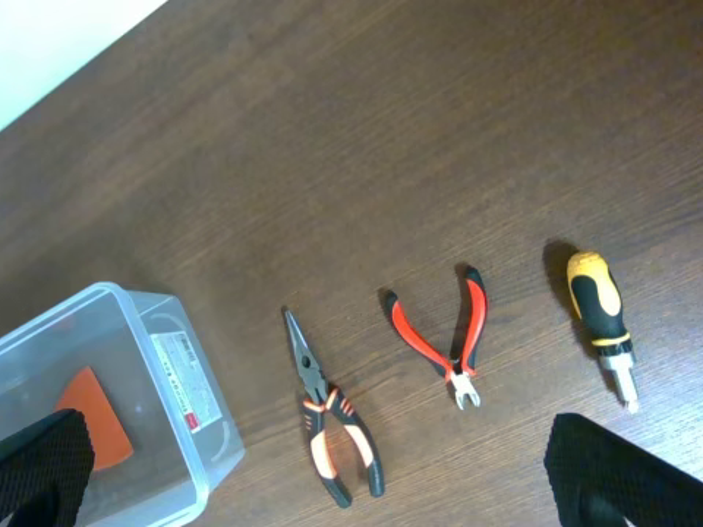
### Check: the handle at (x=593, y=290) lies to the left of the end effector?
no

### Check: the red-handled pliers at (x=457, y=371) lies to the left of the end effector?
no

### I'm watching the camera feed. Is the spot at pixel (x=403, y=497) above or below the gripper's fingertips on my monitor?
below

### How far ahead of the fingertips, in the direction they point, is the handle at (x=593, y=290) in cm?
22.2 centimetres

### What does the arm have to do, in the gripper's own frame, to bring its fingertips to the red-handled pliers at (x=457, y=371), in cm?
right by 10.8 centimetres / down by 16.2 centimetres / forward by 23.3 centimetres

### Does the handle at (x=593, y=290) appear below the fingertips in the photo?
no

